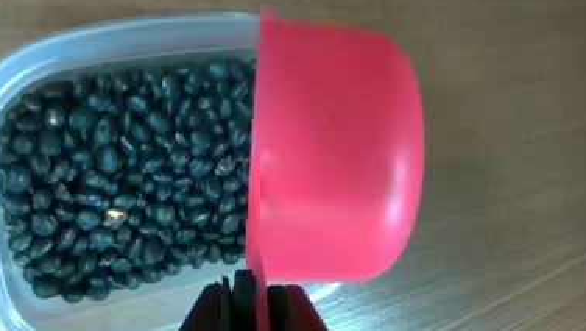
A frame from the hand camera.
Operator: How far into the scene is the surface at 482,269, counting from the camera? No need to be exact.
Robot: 41 centimetres
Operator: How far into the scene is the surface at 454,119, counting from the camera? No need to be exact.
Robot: 37 centimetres
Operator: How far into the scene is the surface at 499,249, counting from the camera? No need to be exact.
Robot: 42 centimetres
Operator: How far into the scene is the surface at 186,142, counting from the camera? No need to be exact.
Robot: 22 centimetres
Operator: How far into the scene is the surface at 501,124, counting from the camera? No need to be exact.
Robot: 39 centimetres
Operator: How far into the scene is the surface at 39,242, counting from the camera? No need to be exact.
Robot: 19 centimetres
